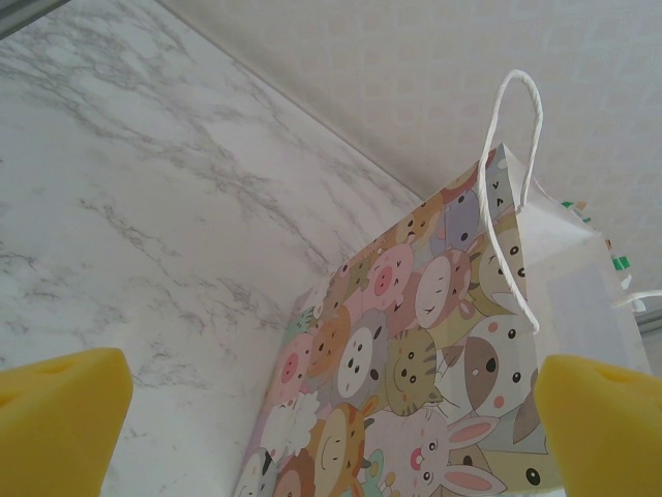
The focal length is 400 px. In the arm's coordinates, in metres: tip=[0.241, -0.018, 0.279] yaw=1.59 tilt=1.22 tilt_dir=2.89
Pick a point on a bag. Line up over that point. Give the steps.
Bag: pixel (400, 392)
Going straight down, the gripper lands at: (101, 472)
Gap right in the image: about 0.110 m
Gap up in the image: about 0.034 m
Image right, in the arm's axes = (cos(yaw), sin(yaw)) = (cos(1.59), sin(1.59)) = (-0.019, 1.000)
Image up, in the arm's axes = (-sin(yaw), cos(yaw)) = (-1.000, -0.019)
Move = gap right * image right + gap up * image up = 0.110 * (-0.019, 1.000) + 0.034 * (-1.000, -0.019) = (-0.036, 0.109) m
Target = tip + move = (0.241, -0.018) + (-0.036, 0.109) = (0.205, 0.091) m
Distance to move = sqrt((-0.036)^2 + 0.109^2) = 0.115 m
Lined up before moving (within 0.02 m)? 0.115 >= 0.02, so no
